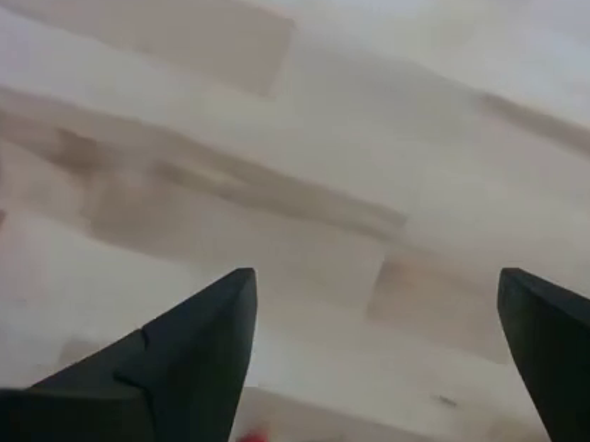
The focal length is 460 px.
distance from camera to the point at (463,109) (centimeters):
22.9
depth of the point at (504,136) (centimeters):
22.9
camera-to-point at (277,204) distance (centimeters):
22.6
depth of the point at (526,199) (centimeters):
22.8
